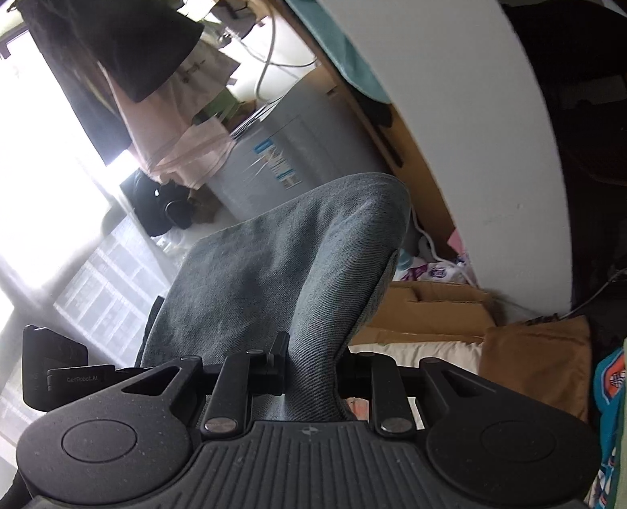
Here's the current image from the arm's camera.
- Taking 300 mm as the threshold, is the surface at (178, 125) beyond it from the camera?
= yes
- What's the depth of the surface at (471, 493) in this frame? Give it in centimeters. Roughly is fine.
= 3
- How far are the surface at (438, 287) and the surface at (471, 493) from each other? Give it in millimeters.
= 757
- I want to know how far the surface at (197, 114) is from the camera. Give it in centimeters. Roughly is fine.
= 70
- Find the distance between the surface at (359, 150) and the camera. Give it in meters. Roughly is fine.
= 0.86
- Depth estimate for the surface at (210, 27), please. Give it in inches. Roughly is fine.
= 27
